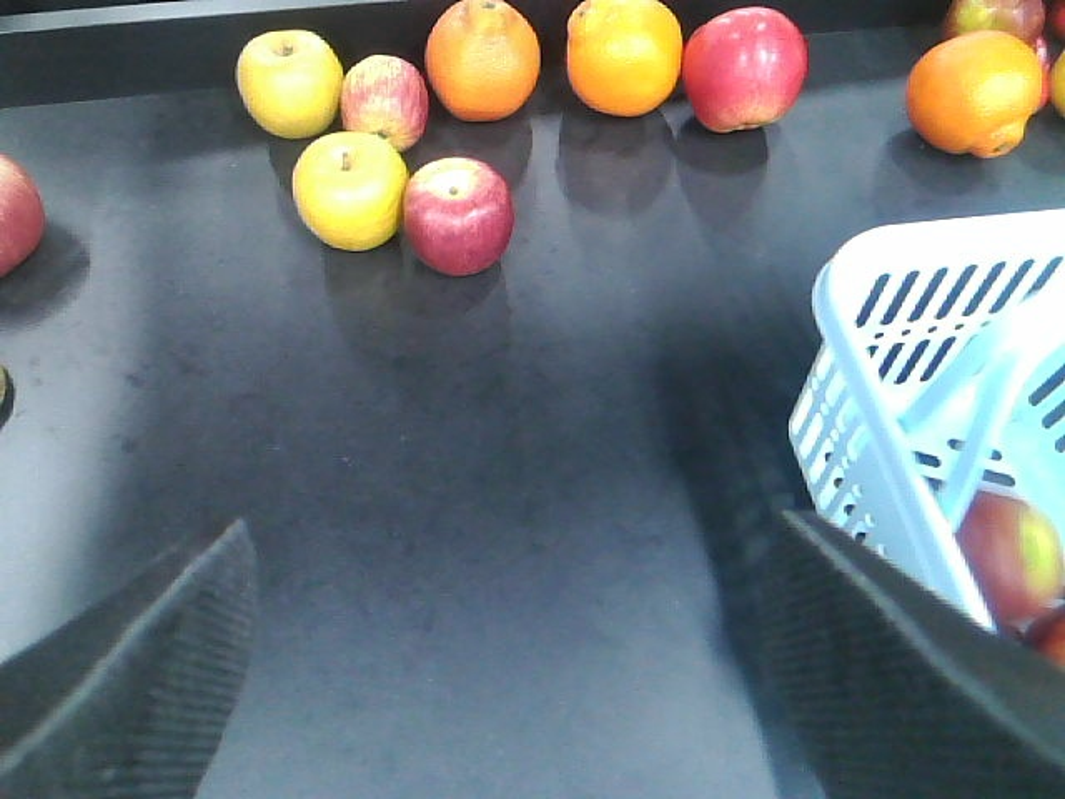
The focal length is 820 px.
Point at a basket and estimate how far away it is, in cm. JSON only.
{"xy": [929, 403], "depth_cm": 34.0}
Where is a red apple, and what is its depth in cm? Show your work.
Position in the image: (744, 65)
Edge pixels: (683, 77), (808, 58)
Apparent size = √((808 − 683)² + (77 − 58)²) = 126 px
Real size ≈ 9.1 cm
Depth = focal length × real size ÷ apparent size = 820 × 9.1 ÷ 126 = 59.2 cm
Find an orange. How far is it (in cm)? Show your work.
Position in the image: (483, 49)
Edge pixels: (426, 60), (539, 60)
Apparent size = 539 − 426 = 113 px
Real size ≈ 8.9 cm
Depth = focal length × real size ÷ apparent size = 820 × 8.9 ÷ 113 = 64.6 cm
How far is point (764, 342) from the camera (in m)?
0.56
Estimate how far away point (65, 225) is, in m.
0.61
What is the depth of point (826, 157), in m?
0.67
